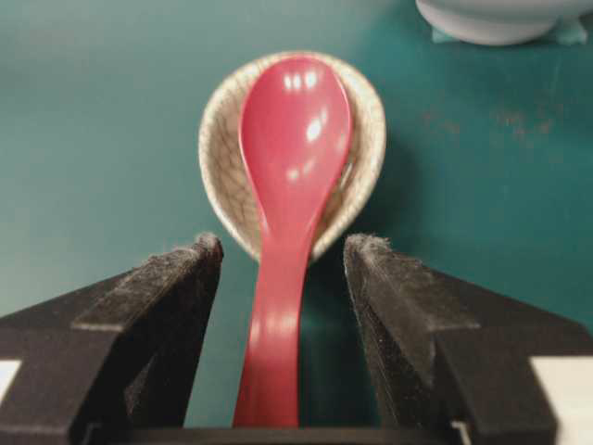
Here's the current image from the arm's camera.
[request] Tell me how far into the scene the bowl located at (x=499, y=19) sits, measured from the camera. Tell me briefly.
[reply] Approximately 22.4 centimeters.
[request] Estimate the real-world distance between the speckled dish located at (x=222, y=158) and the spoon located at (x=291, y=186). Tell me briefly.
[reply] Roughly 2.7 centimeters.
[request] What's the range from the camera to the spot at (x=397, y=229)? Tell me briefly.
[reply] Approximately 20.6 centimeters.
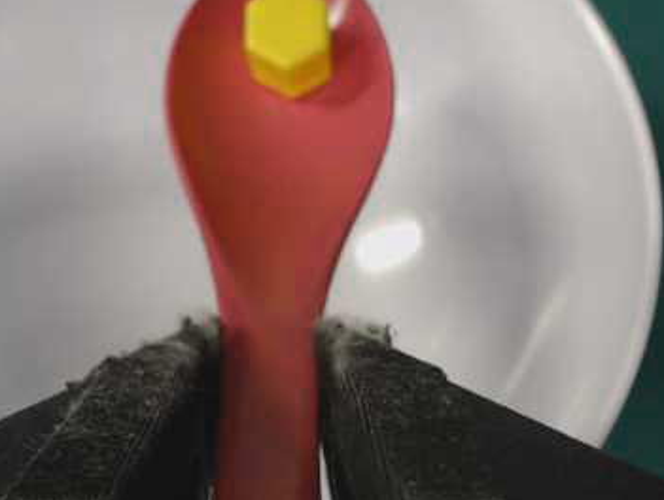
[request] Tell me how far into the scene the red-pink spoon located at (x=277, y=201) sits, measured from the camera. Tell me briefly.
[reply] Approximately 16.7 centimeters.
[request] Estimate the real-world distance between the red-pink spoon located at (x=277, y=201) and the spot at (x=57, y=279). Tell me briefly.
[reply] Roughly 11.0 centimeters.
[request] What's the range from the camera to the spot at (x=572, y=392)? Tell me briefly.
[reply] Approximately 21.6 centimeters.
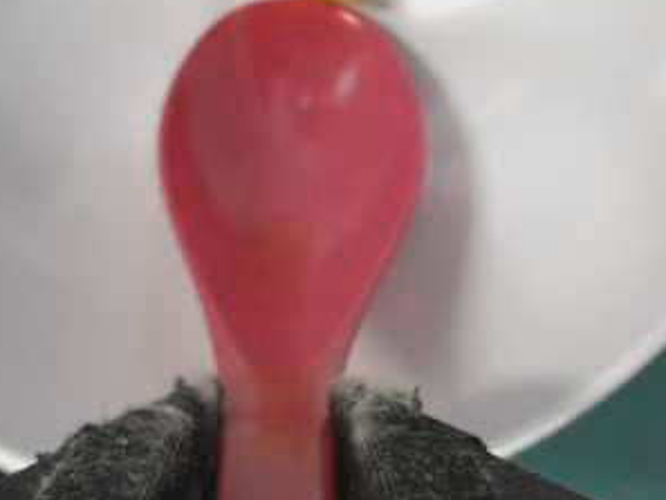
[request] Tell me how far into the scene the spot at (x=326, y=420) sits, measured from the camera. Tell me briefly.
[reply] Approximately 14.0 centimeters.
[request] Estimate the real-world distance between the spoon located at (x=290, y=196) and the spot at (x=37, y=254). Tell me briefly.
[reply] Roughly 4.2 centimeters.
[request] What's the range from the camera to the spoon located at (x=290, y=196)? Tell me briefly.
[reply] Approximately 20.7 centimeters.
